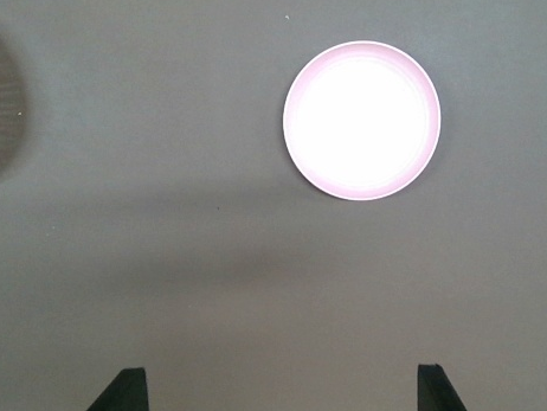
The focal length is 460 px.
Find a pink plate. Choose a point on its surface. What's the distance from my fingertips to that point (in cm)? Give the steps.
Where the fingertips would meet: pixel (282, 373), depth ≈ 16.4 cm
Pink plate: pixel (361, 109), depth ≈ 58.9 cm
Forward = object depth - fingertip depth = 58.9 - 16.4 = 42.5 cm
Right of the fingertips ≈ 7.3 cm
Down from the fingertips ≈ -18.5 cm
Straight-line distance = √(forward² + right² + down²) = √(42.5² + 7.3² + (-18.5)²) = 46.9 cm
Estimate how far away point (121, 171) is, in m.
0.616
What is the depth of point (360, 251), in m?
0.632
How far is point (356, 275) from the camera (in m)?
0.638
